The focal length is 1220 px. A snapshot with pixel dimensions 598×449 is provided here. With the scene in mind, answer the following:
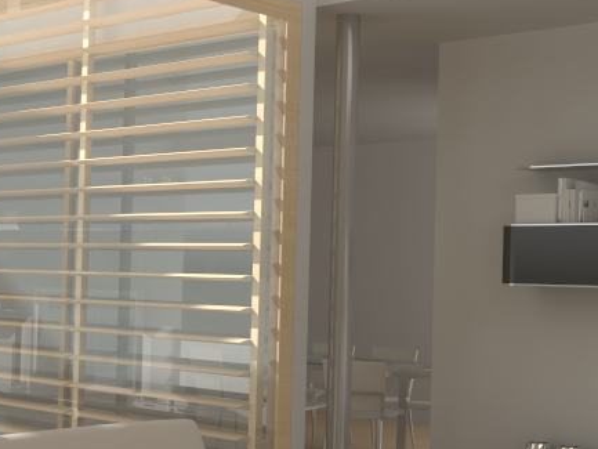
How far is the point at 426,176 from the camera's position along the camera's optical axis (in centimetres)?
1167

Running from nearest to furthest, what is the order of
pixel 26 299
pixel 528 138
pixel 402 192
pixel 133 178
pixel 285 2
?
pixel 26 299, pixel 133 178, pixel 285 2, pixel 528 138, pixel 402 192

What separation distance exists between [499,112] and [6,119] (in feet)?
9.53

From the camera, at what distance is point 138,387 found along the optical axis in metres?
5.22

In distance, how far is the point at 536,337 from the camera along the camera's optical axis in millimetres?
6392

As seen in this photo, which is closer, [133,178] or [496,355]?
[133,178]

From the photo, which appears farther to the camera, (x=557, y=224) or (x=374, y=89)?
(x=374, y=89)

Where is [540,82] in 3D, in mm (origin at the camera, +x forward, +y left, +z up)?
(6458, -1273, 748)

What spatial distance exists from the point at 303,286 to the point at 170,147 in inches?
41.9

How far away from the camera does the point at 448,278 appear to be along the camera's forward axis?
6.79 m

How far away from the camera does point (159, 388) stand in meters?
5.31

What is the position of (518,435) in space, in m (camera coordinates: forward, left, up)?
(6.43, -1.16, -1.12)

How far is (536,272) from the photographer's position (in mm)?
6070

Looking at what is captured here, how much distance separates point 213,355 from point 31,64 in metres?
1.56

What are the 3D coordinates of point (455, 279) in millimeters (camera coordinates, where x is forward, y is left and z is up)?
(6762, -864, -306)

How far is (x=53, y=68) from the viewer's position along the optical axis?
4916 millimetres

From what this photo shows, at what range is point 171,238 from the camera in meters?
5.37

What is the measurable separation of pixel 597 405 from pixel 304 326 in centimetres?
154

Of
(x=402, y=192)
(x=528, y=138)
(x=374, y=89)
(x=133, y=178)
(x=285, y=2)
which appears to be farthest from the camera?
(x=402, y=192)

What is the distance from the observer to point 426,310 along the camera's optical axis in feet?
38.0

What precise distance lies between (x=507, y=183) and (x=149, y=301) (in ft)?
7.40

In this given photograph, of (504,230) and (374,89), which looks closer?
(504,230)

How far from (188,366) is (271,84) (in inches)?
55.3
